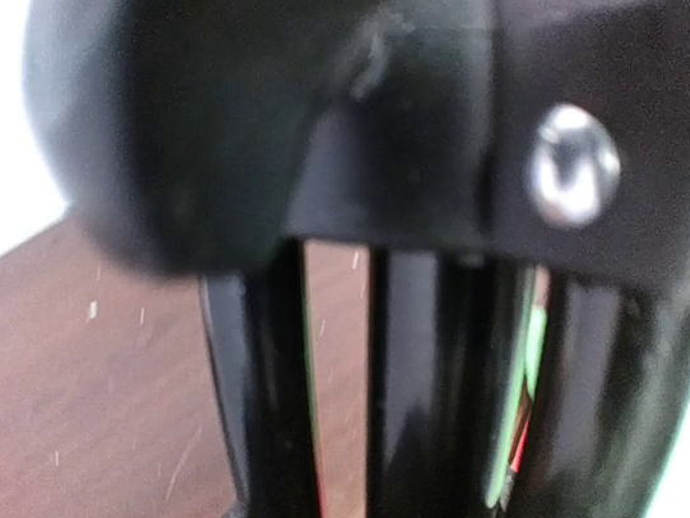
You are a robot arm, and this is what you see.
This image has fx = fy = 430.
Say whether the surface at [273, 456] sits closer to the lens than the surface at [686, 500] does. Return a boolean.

true

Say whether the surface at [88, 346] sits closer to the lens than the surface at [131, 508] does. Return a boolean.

false

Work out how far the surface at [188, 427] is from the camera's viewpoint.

28.5 centimetres

